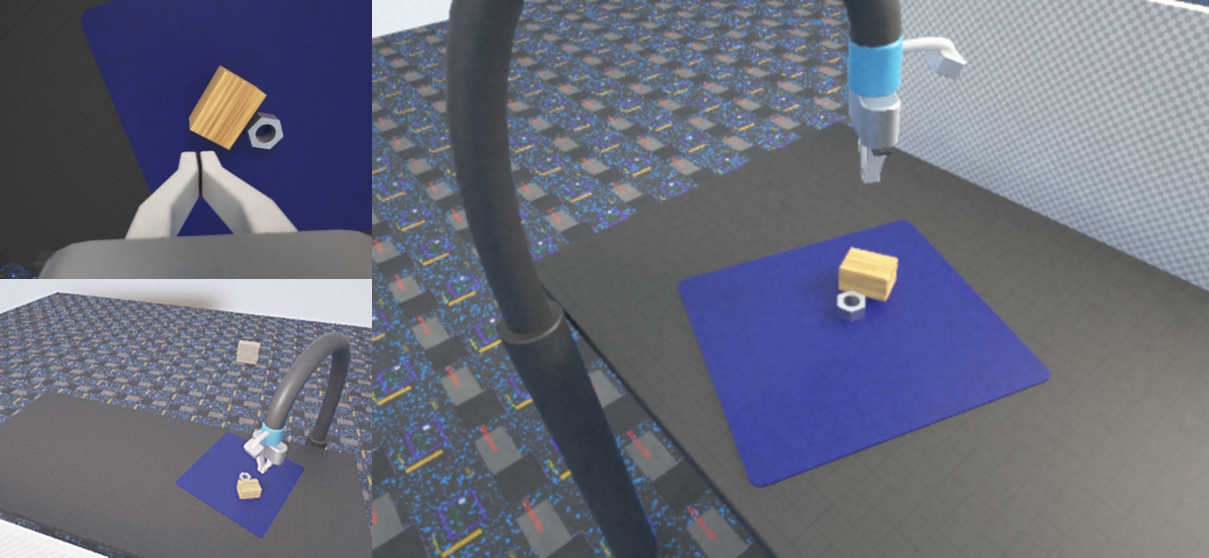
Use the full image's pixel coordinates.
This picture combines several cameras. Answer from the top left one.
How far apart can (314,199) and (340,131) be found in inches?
4.24

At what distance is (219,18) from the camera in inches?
10.76

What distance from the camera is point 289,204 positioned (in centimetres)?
37.5

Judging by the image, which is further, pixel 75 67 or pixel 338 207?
pixel 338 207

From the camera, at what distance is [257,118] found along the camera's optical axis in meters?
0.304

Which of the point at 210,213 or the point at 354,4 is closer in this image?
the point at 354,4

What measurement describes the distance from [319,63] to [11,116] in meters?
0.375

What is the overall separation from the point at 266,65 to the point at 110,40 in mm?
178

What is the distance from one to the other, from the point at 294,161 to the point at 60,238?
0.369 metres

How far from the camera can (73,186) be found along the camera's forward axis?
1.180 feet

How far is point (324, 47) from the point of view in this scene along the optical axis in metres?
0.287

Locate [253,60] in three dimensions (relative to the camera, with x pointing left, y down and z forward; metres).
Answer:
(-0.077, -0.090, 0.291)

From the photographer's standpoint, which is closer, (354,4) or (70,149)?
(354,4)

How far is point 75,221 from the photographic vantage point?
38.5 cm

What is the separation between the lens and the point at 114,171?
0.351 metres

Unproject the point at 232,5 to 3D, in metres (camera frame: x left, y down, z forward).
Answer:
(-0.049, -0.140, 0.269)

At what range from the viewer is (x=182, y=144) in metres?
0.332
